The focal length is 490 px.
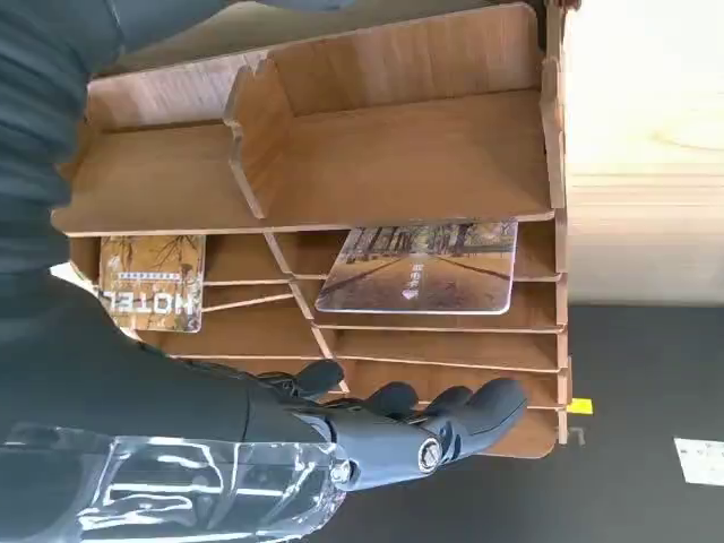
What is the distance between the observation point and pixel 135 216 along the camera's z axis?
19.5cm

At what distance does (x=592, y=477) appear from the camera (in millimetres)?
282

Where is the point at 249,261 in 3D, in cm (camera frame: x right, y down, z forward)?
(-4.5, -0.4, 20.2)

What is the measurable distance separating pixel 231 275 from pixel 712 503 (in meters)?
0.285

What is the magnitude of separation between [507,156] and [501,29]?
4.0 centimetres

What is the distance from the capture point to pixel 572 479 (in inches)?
11.20

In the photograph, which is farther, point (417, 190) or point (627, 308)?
point (627, 308)

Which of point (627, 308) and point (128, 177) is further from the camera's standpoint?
point (627, 308)

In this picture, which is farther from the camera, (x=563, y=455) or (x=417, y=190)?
(x=563, y=455)

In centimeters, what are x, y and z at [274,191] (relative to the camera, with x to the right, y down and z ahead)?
(-3.1, -2.8, 17.7)

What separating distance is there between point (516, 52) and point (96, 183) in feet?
0.569

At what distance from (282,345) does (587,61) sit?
18.0 cm

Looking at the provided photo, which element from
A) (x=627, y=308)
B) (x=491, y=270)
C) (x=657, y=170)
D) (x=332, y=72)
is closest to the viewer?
(x=491, y=270)

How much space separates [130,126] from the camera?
0.222 m

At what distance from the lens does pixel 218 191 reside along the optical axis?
0.186 metres

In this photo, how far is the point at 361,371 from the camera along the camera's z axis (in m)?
0.237

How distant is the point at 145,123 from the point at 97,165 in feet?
0.088

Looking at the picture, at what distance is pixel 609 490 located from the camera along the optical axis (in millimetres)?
274

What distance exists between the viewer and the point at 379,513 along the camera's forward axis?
29.5 centimetres

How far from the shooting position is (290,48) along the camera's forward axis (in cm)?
17.6

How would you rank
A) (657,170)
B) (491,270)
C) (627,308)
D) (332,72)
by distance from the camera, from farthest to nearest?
(627,308) → (657,170) → (332,72) → (491,270)

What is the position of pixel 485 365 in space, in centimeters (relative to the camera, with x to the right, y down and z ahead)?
(5.1, 3.8, 19.5)

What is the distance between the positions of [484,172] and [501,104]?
3.0 cm
